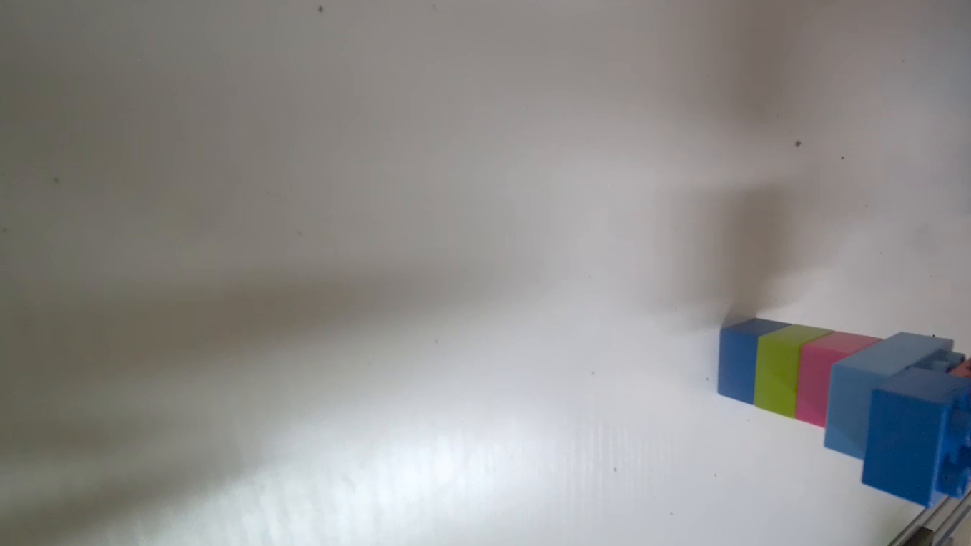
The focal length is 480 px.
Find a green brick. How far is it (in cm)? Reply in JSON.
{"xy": [779, 346], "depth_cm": 20.6}
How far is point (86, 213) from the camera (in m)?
0.095
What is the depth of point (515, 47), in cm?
14.2
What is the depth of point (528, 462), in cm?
17.3
